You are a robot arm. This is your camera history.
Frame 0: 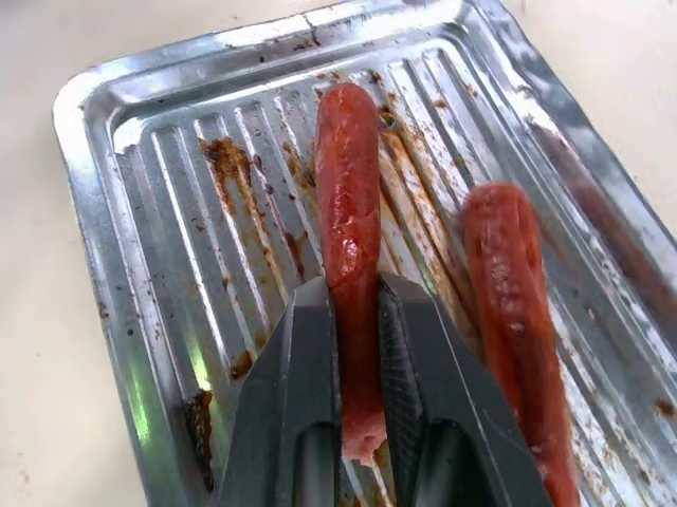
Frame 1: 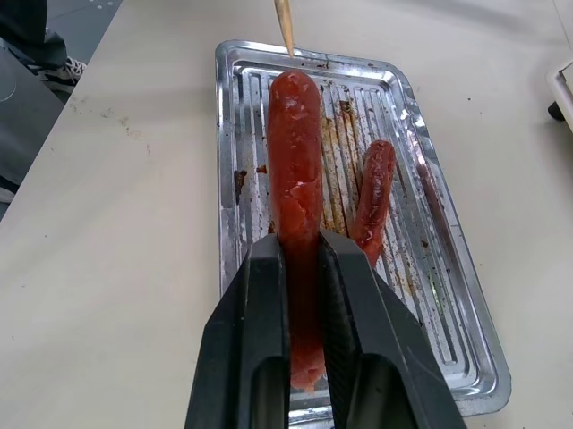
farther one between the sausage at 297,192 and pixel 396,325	sausage at 297,192
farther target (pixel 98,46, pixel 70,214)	pixel 98,46
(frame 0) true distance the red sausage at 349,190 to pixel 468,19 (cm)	9.6
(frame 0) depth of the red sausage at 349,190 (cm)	9.7
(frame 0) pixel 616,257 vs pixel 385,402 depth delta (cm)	4.5
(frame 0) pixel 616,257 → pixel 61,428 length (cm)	16.1
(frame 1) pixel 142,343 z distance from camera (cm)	15.9
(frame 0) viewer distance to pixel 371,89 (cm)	14.1
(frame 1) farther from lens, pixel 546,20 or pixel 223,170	pixel 546,20
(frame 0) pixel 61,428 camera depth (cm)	10.7
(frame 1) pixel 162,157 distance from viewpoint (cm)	20.1
